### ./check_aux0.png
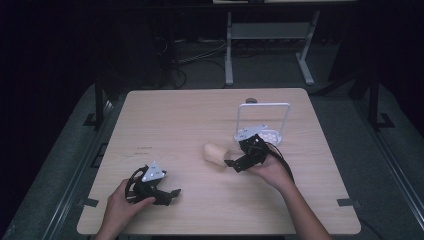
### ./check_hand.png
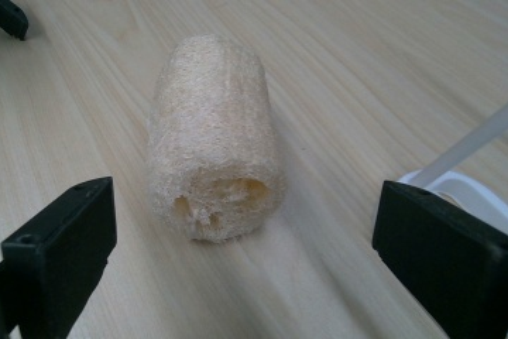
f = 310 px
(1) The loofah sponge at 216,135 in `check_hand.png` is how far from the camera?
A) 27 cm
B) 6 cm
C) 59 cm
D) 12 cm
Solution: D
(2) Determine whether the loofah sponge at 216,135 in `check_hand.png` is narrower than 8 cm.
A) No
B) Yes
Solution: B
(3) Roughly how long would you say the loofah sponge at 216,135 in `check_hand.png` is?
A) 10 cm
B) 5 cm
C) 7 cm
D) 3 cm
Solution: A
